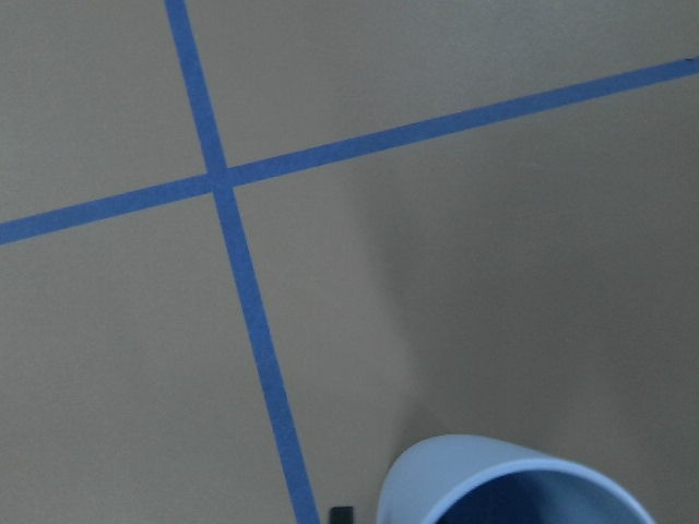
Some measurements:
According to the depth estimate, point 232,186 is 0.252 m from the camera.
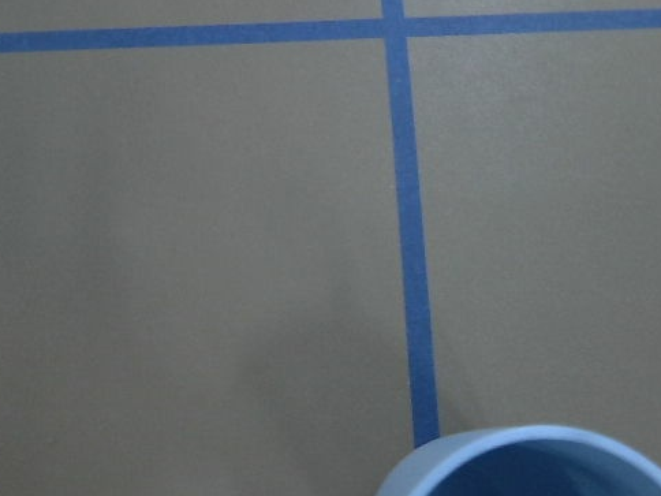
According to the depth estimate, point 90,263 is 0.263 m from the camera.
